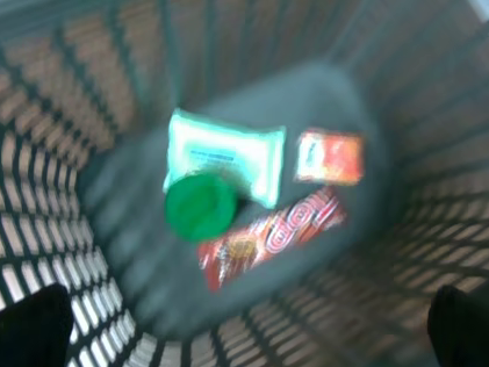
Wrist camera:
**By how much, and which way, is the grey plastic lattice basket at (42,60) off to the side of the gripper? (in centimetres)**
13.5cm to the left

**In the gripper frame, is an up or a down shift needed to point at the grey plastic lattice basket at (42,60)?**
Up

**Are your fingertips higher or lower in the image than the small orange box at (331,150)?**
Lower

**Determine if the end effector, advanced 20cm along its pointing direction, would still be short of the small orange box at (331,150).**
Yes

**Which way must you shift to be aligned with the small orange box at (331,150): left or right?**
Right

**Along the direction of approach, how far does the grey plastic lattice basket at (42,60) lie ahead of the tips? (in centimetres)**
18.2cm

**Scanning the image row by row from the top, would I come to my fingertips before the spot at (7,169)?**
No

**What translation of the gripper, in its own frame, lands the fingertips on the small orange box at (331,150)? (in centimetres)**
9.7cm to the right, 9.8cm down and 33.5cm forward

